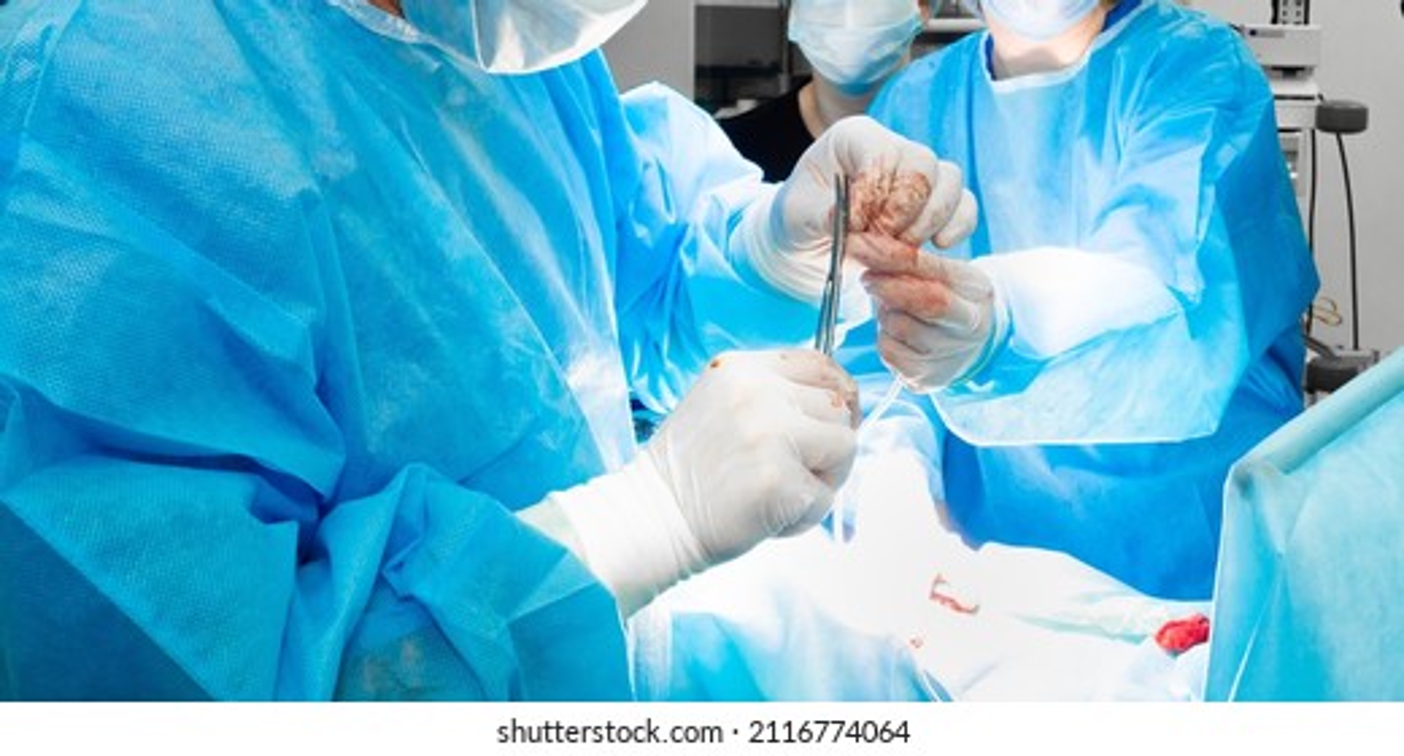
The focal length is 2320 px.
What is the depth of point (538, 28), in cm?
163.5
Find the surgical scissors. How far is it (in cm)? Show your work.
Pixel: (832, 271)
Endpoints: (824, 352), (843, 176)
Apparent size = √((843 - 824)² + (352 - 176)²) = 177 px
Actual size ≈ 13.0 cm
Distance = focal length · actual size / apparent size = 2320 · 13.0 / 177 = 170.4 cm
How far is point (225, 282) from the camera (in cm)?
139.3
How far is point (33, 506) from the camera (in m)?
1.32
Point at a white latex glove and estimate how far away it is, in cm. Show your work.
Pixel: (716, 473)
Endpoints: (584, 560), (854, 384)
Apparent size = √((854 - 584)² + (560 - 384)²) = 322 px
Actual size ≈ 21.1 cm
Distance = focal length · actual size / apparent size = 2320 · 21.1 / 322 = 152.0 cm
